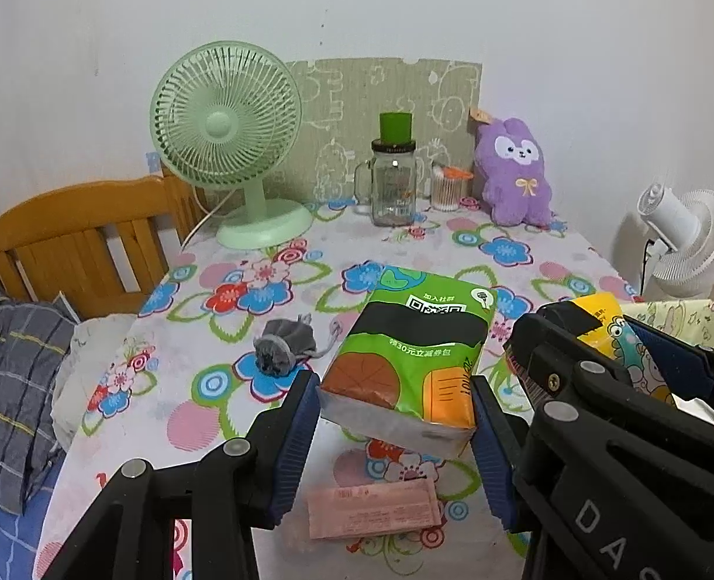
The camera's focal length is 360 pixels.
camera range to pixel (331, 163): 67.3 centimeters
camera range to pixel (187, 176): 46.4 centimeters
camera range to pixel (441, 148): 65.9 centimeters
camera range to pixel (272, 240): 56.4 centimeters
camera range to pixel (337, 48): 54.4 centimeters
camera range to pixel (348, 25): 51.8 centimeters
